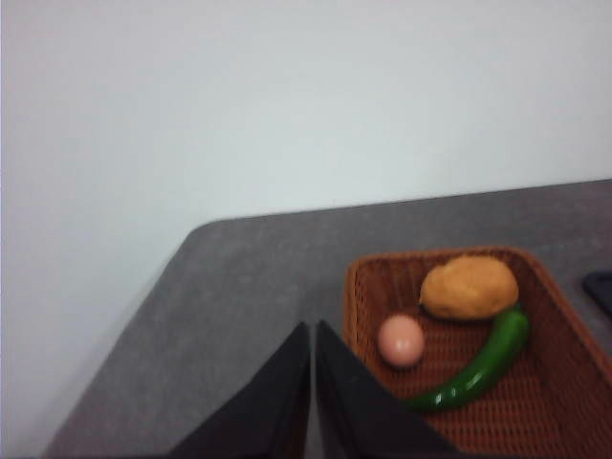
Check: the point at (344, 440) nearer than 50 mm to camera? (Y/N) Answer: N
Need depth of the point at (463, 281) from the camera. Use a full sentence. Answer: As far as I can tell, the point at (463, 281) is 416 mm from the camera.
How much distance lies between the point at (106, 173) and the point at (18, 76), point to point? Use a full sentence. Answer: The estimated distance from the point at (18, 76) to the point at (106, 173) is 187 mm.
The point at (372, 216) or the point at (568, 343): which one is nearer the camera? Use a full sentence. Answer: In this photo, of the point at (372, 216) and the point at (568, 343), the one closer to the camera is the point at (568, 343).
